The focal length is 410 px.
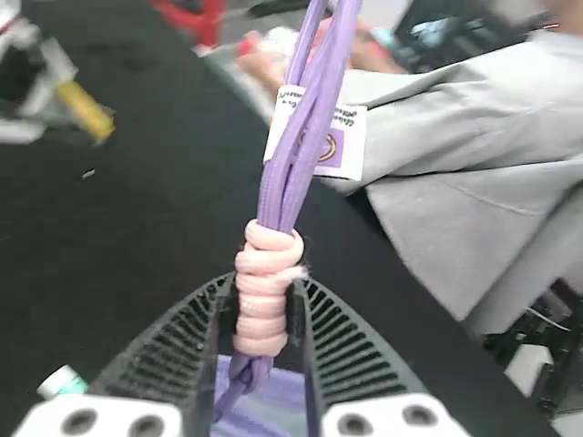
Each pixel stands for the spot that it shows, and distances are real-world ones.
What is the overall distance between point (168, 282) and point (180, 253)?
0.04 m

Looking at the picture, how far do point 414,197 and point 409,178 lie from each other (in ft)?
0.08

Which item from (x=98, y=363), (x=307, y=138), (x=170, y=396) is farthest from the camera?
(x=98, y=363)

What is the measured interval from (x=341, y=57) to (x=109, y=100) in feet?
1.54

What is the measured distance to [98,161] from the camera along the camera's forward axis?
1.524 feet

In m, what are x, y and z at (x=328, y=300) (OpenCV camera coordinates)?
(0.012, 0.024, 0.114)

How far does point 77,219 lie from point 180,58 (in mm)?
304

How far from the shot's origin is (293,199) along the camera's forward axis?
0.13 metres

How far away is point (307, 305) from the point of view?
11.2cm

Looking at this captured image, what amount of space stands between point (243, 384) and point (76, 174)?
0.39 metres

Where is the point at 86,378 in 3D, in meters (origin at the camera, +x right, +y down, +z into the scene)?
(-0.166, 0.136, 0.344)

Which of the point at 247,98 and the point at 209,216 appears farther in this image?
the point at 247,98

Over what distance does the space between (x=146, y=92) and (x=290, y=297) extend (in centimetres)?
49.9

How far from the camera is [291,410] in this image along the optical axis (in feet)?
1.24

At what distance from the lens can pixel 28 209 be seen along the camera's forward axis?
40.8 centimetres

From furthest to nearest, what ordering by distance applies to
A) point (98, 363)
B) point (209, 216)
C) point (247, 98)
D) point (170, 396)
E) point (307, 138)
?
point (247, 98), point (209, 216), point (98, 363), point (307, 138), point (170, 396)

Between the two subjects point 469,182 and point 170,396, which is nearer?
point 170,396

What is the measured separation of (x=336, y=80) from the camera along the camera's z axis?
12.5cm

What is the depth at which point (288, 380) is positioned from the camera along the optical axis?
392mm

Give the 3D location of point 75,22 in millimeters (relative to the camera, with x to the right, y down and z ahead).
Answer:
(-294, -268, 576)

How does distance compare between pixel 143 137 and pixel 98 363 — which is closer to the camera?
pixel 98 363

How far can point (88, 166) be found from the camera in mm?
457

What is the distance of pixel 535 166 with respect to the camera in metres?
0.49
